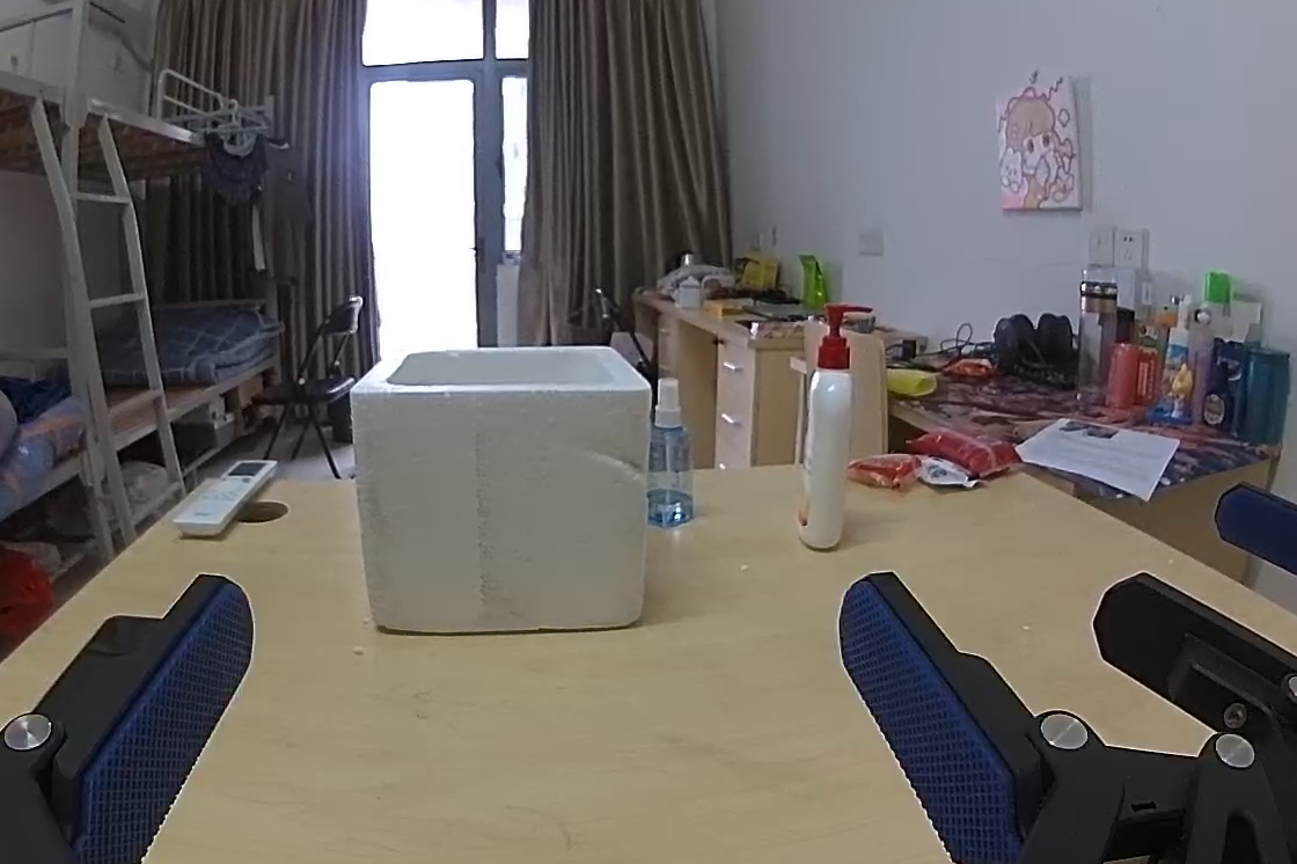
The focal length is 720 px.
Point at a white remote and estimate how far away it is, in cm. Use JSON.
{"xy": [224, 497], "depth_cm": 61.8}
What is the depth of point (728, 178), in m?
3.754
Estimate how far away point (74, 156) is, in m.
1.655
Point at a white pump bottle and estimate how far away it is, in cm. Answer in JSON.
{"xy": [826, 448], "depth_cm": 52.9}
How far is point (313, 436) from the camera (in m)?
3.435
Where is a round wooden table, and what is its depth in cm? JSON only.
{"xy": [559, 780], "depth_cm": 29.6}
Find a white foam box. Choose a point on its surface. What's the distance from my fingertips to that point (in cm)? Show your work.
Where the fingertips would meet: pixel (542, 556), depth ≈ 13.1 cm
White foam box: pixel (499, 488), depth ≈ 41.3 cm
Forward = object depth − fingertip depth = 41.3 − 13.1 = 28.2 cm
Right of the fingertips ≈ -2.6 cm
Down from the fingertips ≈ 3.4 cm
Total distance = √(forward² + right² + down²) = √(28.2² + (-2.6)² + 3.4²) = 28.5 cm
